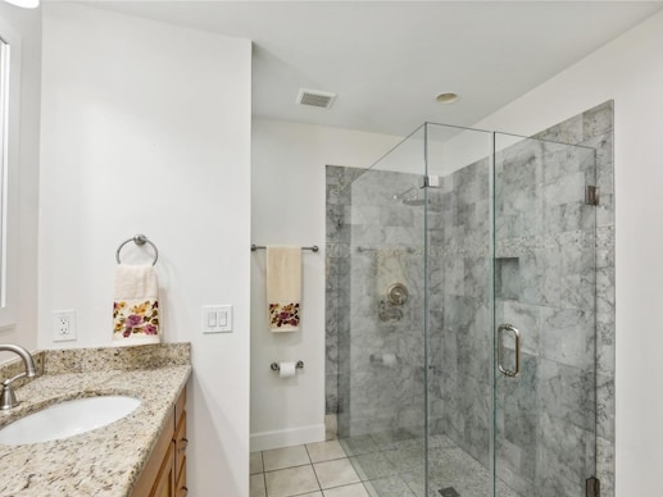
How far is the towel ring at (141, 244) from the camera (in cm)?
160.4
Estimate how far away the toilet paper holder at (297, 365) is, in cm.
278.4
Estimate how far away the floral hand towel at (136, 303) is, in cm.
153.5
